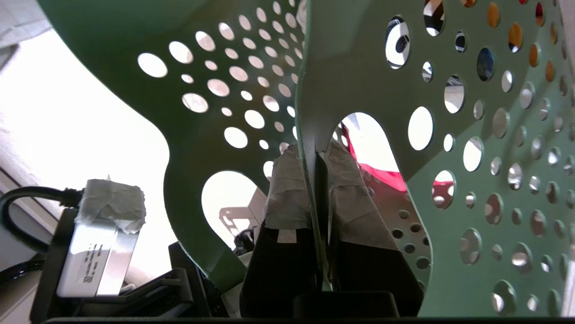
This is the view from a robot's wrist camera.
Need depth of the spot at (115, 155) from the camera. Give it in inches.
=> About 34.2 in.
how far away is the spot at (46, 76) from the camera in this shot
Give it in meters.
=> About 0.780 m.
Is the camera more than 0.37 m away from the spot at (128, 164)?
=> Yes.
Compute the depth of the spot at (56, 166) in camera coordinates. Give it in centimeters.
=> About 106.5 cm.
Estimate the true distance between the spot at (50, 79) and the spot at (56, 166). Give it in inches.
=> About 16.9 in.
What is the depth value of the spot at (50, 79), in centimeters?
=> About 78.3 cm.
